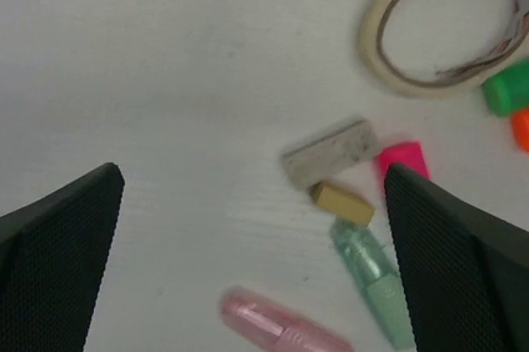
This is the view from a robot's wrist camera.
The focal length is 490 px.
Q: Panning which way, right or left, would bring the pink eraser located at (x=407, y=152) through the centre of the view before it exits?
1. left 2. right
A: 2.
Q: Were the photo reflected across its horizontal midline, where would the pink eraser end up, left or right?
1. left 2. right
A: 2.
